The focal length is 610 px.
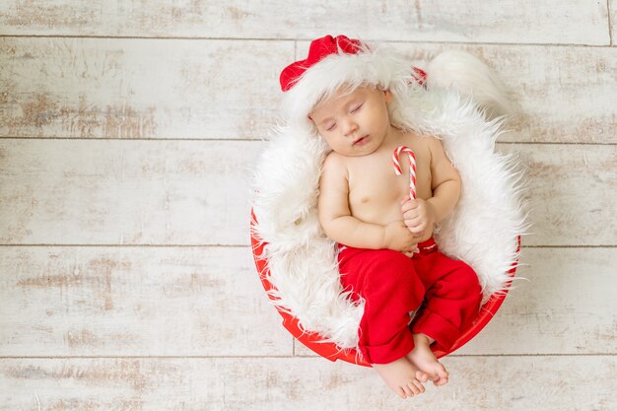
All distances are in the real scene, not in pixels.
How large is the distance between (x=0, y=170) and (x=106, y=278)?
0.33 metres

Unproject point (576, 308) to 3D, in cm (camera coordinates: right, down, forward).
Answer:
(56, 22, 128)

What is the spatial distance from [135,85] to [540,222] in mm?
922

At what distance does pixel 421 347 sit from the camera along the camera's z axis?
3.51 ft

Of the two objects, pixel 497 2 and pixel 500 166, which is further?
pixel 497 2

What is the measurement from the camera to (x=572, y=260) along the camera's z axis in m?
1.29

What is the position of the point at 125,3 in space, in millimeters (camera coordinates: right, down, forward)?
(-406, -449, 1355)

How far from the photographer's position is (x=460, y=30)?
136 centimetres

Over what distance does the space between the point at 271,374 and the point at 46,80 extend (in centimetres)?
80

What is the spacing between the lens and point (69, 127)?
131 centimetres

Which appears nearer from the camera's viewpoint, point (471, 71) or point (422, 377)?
point (422, 377)

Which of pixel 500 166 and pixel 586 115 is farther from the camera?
pixel 586 115

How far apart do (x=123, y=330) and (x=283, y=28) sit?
735 millimetres

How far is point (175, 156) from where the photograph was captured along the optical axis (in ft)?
4.29

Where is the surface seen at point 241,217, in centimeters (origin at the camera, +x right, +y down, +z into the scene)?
(-14, 3, 129)

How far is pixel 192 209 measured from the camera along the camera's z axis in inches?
50.8

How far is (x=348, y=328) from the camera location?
1082 millimetres

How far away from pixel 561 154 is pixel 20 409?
4.11 feet

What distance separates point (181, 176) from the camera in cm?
130

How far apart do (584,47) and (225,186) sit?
0.86 meters

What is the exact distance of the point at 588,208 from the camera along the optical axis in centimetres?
131
